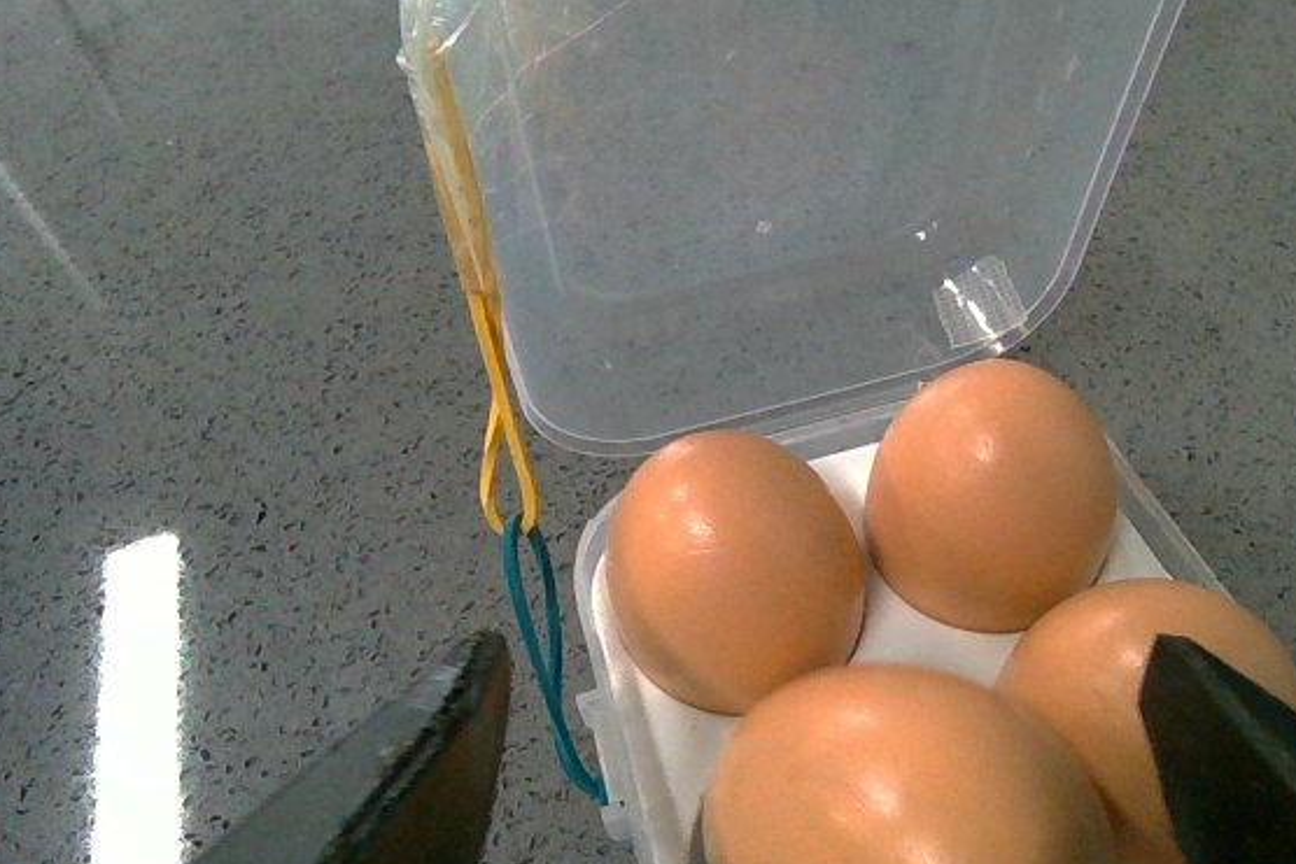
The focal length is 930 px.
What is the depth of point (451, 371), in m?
0.251
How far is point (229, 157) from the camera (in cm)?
33.8
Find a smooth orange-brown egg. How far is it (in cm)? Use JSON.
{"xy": [907, 839], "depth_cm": 10.2}
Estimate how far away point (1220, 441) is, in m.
0.221
